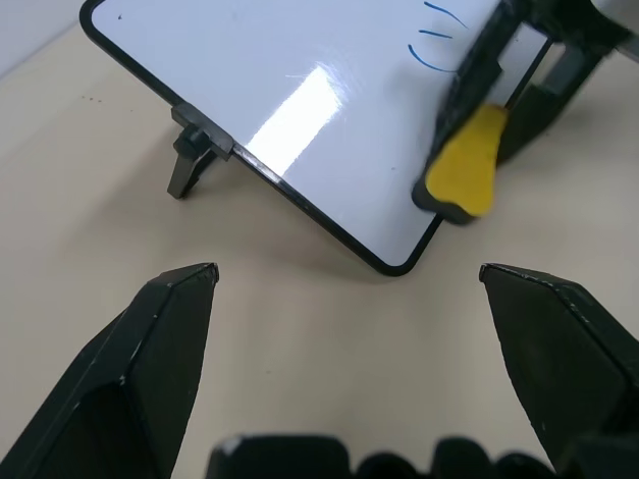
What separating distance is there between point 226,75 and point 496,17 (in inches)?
4.87

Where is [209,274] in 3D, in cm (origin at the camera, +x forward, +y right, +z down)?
(9.6, -2.6, 0.8)

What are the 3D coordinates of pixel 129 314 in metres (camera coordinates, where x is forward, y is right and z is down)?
(0.068, -0.032, 0.013)

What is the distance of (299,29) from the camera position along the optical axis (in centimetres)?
19.9

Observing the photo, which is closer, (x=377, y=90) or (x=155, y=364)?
(x=155, y=364)

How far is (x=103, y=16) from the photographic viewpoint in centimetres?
17.4

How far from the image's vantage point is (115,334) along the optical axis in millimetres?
64

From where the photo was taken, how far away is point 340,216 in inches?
7.45

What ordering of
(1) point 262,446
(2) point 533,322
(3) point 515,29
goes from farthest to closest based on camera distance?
(3) point 515,29, (2) point 533,322, (1) point 262,446

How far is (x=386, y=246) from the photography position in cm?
19.3

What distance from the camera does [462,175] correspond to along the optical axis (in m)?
0.189

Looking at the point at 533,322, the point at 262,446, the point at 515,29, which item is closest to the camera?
the point at 262,446

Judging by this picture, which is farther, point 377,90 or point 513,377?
point 377,90

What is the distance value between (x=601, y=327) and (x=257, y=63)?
0.177 metres

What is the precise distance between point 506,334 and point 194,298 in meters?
0.070

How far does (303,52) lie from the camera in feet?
0.650

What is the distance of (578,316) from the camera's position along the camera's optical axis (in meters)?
0.069

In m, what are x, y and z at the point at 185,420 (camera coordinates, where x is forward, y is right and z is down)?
(0.077, -0.026, 0.035)

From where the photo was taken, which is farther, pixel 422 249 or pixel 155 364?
pixel 422 249

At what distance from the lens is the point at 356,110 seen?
19.9cm

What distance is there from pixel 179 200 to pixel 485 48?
0.174 m

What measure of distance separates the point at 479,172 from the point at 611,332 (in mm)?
137

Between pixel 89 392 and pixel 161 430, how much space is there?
0.62 inches
